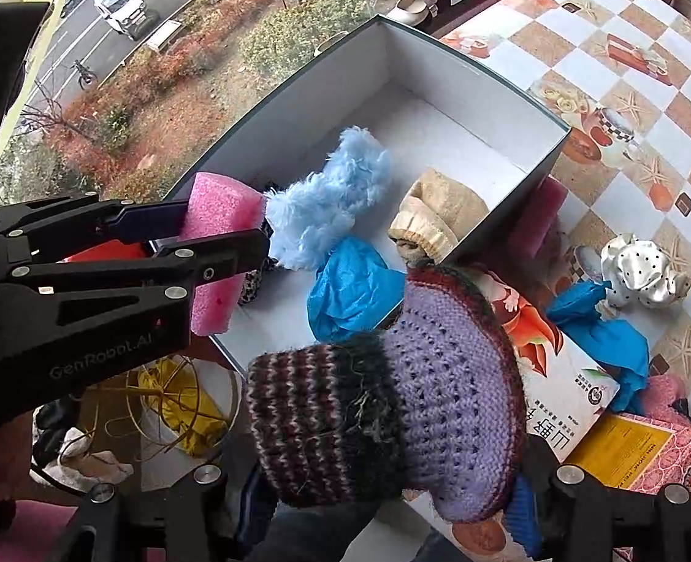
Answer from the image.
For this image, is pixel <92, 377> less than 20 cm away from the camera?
Yes.

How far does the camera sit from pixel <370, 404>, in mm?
80 mm.

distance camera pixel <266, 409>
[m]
0.079 m.

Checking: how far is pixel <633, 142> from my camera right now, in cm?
29.4 cm.

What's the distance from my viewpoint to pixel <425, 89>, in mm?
339 mm.

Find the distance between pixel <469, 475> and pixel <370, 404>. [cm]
2.9 cm.

